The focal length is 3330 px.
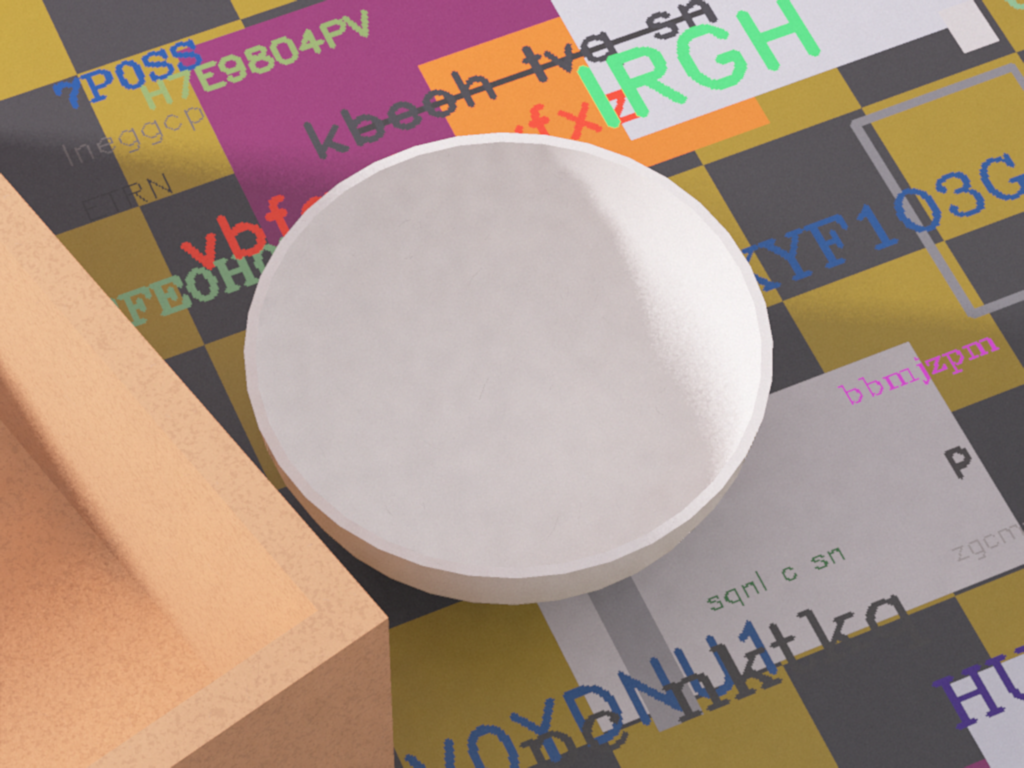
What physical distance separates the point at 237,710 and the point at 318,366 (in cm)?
18.3

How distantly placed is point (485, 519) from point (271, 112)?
157 mm

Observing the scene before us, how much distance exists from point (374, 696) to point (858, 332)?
0.227 m

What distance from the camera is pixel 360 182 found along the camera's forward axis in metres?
0.917

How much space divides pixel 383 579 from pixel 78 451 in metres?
0.094

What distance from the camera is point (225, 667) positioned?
88.3cm

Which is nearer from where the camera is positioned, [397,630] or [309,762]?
[309,762]

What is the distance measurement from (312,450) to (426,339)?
0.056 metres

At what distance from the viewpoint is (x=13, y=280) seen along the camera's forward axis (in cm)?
84.3

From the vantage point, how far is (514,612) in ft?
2.999

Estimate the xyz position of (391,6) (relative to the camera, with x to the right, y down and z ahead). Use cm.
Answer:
(-3.7, -11.6, 102.5)

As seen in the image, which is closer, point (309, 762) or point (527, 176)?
point (309, 762)

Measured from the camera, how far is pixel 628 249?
3.079 ft

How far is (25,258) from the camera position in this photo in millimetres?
829

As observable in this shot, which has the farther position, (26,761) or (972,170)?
(972,170)

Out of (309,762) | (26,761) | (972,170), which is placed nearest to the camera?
(309,762)

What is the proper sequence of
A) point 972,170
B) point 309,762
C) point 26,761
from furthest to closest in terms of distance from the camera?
point 972,170 > point 26,761 > point 309,762

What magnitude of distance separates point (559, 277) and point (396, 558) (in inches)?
5.01

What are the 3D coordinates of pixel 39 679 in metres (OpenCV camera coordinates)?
(-0.127, 0.080, 0.898)

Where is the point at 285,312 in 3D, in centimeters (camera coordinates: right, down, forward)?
(-6.2, -2.0, 91.3)

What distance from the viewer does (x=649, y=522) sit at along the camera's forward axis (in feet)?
2.994

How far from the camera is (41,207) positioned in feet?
3.228

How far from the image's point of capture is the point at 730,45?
40.12 inches
